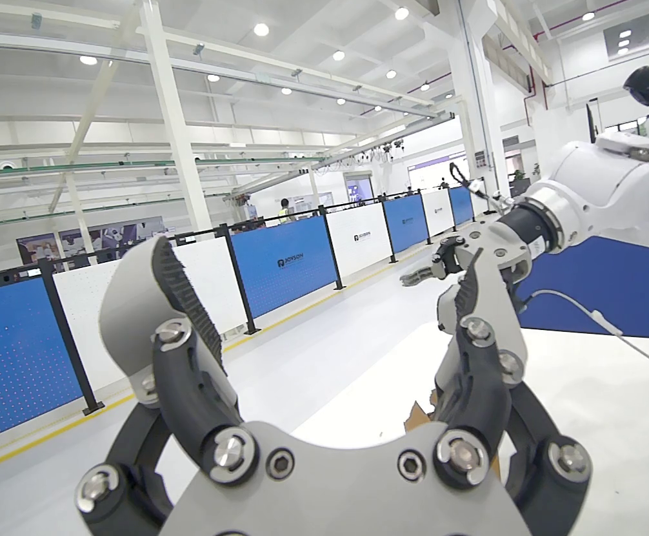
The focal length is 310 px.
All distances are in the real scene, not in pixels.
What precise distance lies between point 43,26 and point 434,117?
23.762 ft

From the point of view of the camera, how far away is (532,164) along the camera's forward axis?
8570mm

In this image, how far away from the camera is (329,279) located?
3.96m

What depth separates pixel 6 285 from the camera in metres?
1.97

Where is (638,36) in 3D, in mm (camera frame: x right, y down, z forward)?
(8404, -6186, 6658)

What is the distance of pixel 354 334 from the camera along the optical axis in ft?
8.32

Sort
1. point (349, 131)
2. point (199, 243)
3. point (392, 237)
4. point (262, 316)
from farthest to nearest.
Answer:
point (349, 131) → point (392, 237) → point (262, 316) → point (199, 243)

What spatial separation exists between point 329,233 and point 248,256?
47.99 inches

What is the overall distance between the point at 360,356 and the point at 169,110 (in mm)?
2813

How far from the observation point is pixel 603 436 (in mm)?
377

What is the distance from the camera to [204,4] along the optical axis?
4780 mm

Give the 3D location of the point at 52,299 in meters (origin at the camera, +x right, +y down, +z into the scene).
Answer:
(-1.845, 0.213, 2.129)

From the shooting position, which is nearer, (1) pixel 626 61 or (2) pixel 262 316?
(2) pixel 262 316

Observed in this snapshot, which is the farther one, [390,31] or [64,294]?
[390,31]

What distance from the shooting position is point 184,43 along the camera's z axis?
145.15 inches

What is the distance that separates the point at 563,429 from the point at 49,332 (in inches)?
108.83

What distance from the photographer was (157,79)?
287.0 cm

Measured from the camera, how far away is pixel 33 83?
489.0 cm

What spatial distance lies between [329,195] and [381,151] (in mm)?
1796

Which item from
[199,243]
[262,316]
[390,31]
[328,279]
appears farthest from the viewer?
[390,31]

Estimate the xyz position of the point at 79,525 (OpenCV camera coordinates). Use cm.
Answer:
(-100.0, 105.0, 124.8)

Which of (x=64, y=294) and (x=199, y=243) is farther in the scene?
(x=199, y=243)

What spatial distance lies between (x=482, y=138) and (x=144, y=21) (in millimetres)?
6663
